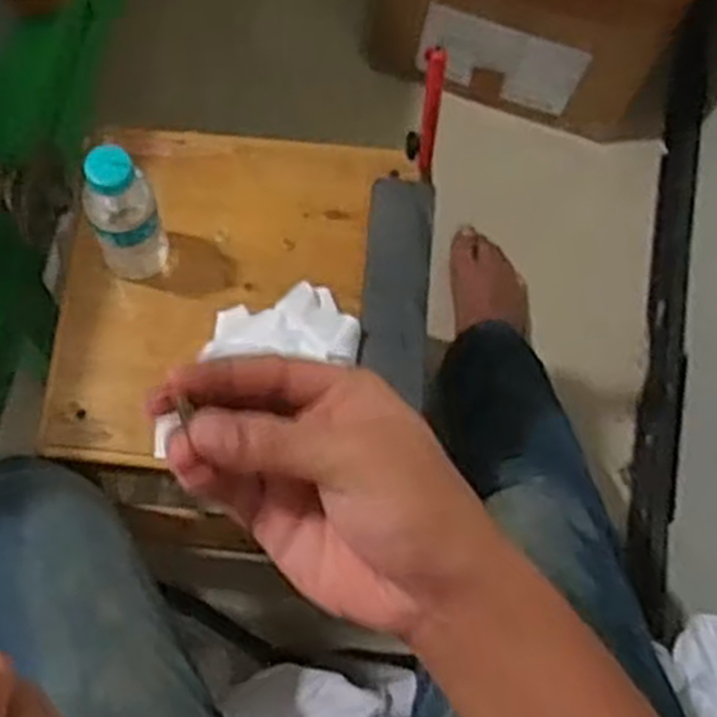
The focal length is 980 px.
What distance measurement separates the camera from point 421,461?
0.40m

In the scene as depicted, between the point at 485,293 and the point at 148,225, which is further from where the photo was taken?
the point at 485,293

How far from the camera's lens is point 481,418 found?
107.7cm

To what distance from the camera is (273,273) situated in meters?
0.76

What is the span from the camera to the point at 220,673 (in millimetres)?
1033

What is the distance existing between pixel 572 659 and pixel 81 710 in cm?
30.5

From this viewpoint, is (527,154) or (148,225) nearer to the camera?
(148,225)

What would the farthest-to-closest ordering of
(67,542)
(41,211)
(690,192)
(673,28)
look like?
1. (690,192)
2. (673,28)
3. (41,211)
4. (67,542)

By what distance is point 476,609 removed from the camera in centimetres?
39.6

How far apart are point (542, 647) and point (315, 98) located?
5.415ft

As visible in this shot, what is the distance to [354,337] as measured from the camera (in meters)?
0.71

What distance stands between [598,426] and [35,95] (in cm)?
80.2

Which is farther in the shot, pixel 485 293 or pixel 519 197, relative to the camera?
pixel 519 197

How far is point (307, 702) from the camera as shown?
2.757 ft

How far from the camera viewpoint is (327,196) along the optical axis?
30.37 inches

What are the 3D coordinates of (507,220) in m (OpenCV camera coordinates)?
(0.207, -0.198, 1.431)

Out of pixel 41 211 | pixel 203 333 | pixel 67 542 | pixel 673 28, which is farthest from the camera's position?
pixel 673 28

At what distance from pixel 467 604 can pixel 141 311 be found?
433 millimetres

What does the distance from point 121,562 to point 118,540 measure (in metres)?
0.01

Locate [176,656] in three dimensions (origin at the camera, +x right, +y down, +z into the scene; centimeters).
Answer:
(-12.2, 19.6, 64.9)

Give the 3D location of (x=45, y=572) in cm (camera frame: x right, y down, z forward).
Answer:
(-20.4, 13.9, 62.4)

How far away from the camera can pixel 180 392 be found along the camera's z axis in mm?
375

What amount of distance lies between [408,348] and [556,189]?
30.38 inches
